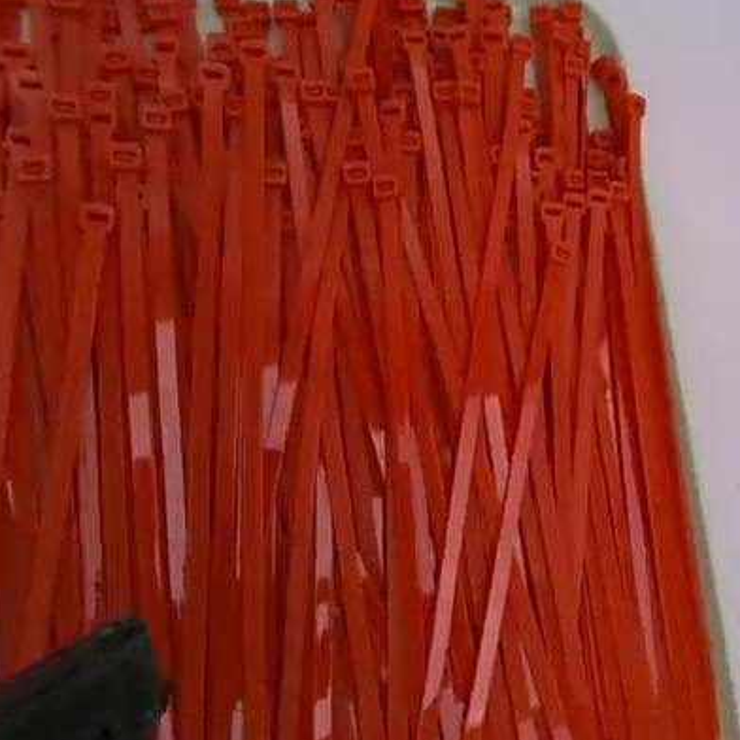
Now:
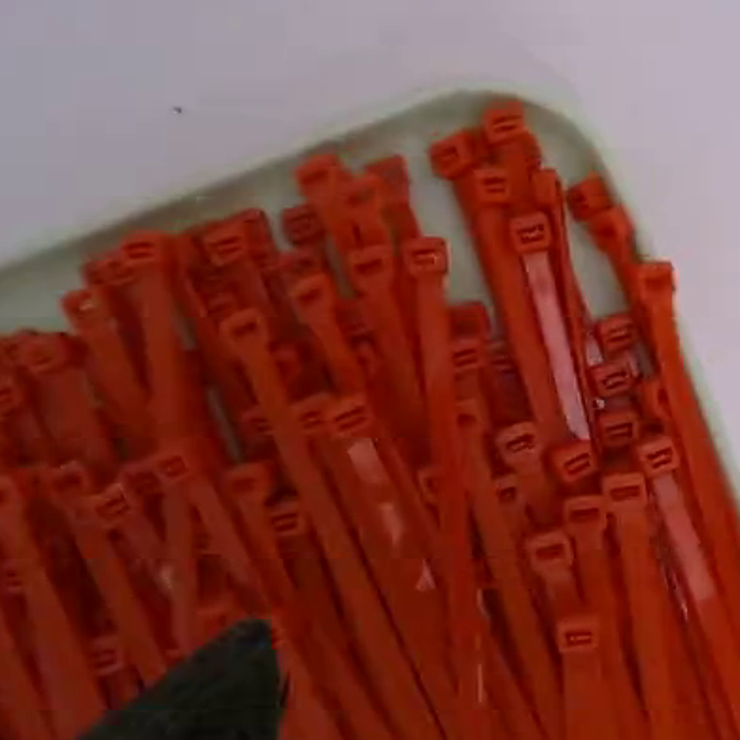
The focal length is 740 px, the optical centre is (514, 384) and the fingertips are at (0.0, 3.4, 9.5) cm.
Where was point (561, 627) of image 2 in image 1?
[553, 247]
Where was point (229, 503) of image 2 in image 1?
[379, 118]
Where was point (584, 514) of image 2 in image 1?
[574, 204]
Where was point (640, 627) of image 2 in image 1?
[592, 269]
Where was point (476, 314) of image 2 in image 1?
[534, 95]
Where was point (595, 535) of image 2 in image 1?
[579, 214]
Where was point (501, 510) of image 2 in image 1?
[530, 188]
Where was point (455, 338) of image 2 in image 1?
[523, 97]
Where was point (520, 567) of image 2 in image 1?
[534, 218]
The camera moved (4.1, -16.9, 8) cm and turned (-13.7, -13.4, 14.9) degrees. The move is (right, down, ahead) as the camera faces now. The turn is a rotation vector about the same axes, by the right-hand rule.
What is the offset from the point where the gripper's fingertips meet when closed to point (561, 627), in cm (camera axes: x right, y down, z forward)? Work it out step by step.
Match in image 1: (553, 247)
Lens distortion: small
With the camera's turn undone = (553, 247) rotated by (13.7, 13.4, -14.9) degrees = (675, 13)
Parallax in y = 13 - 627 = -614 px
Pixels from centre = 13 - 384 = -371 px
Depth = (focal length * move down - pixels from centre * move ahead) / parallax = (740 * (-16.9) - (-371) * 8) / (-614) = (-12506 - (-2968)) / (-614) = -9538 / (-614) = 15.5 cm
Right of the camera = (x - centre x) * depth / focal length = (561 - 514) * 15.5 / 740 = 1.0 cm
Down from the camera = (y - centre y) * depth / focal length = (627 - 384) * 15.5 / 740 = 5.1 cm
From the fingertips = (right, down, depth) - fingertips = (1.0, 5.1, 15.5) - (0.0, 3.4, 9.5) = (1.0, 1.7, 6.0) cm
Between the fingers? no
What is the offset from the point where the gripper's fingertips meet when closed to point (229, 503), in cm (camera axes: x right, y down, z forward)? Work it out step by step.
Match in image 1: (379, 118)
Lens distortion: small
With the camera's turn undone = (379, 118) rotated by (13.7, 13.4, -14.9) degrees = (453, -65)
Parallax in y = -65 - 503 = -568 px
Pixels from centre = -65 - 384 = -449 px
Depth = (focal length * move down - pixels from centre * move ahead) / parallax = (740 * (-16.9) - (-449) * 8) / (-568) = (-12506 - (-3592)) / (-568) = -8914 / (-568) = 15.7 cm
Right of the camera = (x - centre x) * depth / focal length = (229 - 514) * 15.7 / 740 = -6.0 cm
Down from the camera = (y - centre y) * depth / focal length = (503 - 384) * 15.7 / 740 = 2.5 cm
From the fingertips = (right, down, depth) - fingertips = (-6.0, 2.5, 15.7) - (0.0, 3.4, 9.5) = (-6.0, -0.9, 6.2) cm
Between the fingers? no
